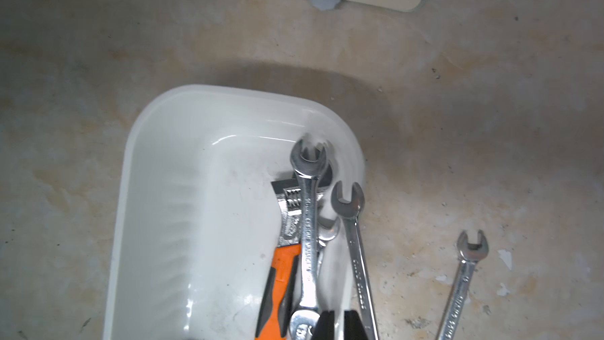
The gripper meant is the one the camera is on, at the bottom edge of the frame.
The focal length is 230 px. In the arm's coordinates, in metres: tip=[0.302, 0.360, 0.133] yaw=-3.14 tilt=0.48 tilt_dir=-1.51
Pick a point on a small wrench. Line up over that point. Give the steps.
Small wrench: pixel (310, 169)
Where the gripper would land: (327, 325)
Gap right in the image: about -0.018 m
Gap up in the image: about 0.074 m
Image right, in the arm's axes = (cos(yaw), sin(yaw)) = (cos(-3.14), sin(-3.14)) = (-1.000, -0.002)
Image up, in the arm's axes = (-sin(yaw), cos(yaw)) = (0.002, -1.000)
Move = gap right * image right + gap up * image up = -0.018 * (-1.000, -0.002) + 0.074 * (0.002, -1.000) = (0.018, -0.074) m
Target = tip + move = (0.302, 0.360) + (0.018, -0.074) = (0.320, 0.286) m
Length of the move = sqrt(0.018^2 + (-0.074)^2) = 0.076 m
Lined up already (within 0.02 m)? 0.076 >= 0.02, so no
